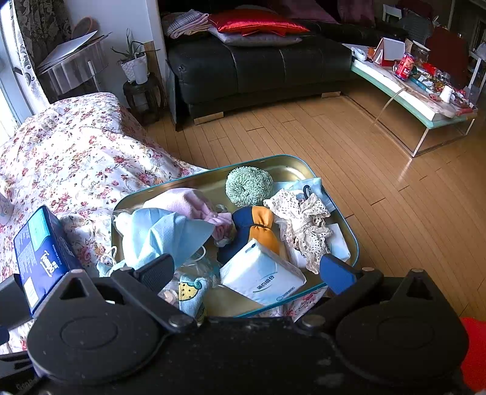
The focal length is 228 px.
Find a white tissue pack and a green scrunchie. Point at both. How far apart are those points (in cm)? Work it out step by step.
White tissue pack: pixel (265, 279), depth ≈ 19.7 cm
Green scrunchie: pixel (249, 185), depth ≈ 27.8 cm
Difference in the image plane ≈ 9.1 cm
Depth difference = 27.8 − 19.7 = 8.1 cm
Total distance = √(difference in the image plane² + depth difference²) = √(9.1² + 8.1²) = 12.2 cm
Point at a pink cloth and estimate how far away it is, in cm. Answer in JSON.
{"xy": [188, 202], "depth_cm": 24.8}
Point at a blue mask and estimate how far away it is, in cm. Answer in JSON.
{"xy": [164, 234], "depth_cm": 17.6}
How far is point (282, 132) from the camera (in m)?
0.988
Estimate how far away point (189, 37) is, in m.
0.932
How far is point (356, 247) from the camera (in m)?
0.249
